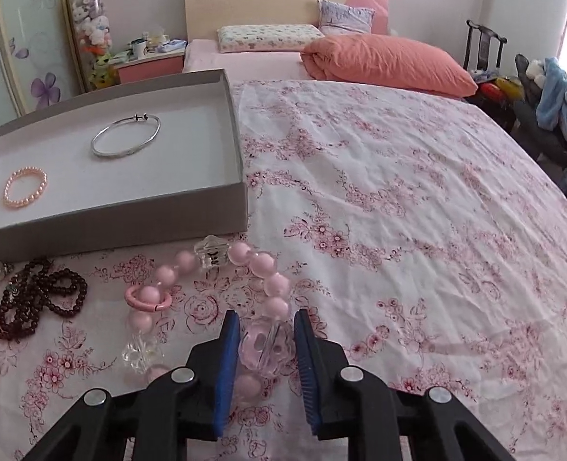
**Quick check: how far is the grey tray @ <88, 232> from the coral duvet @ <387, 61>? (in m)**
~1.141 m.

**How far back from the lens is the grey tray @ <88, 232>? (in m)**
~0.131 m.

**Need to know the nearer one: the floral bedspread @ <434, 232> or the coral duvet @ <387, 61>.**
The floral bedspread.

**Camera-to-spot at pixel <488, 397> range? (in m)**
~0.100 m.

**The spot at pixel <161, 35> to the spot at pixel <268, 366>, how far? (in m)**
~2.165 m.

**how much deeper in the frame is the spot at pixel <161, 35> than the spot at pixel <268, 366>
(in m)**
~1.439 m.

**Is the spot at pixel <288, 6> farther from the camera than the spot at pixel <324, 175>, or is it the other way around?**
The spot at pixel <288, 6>.

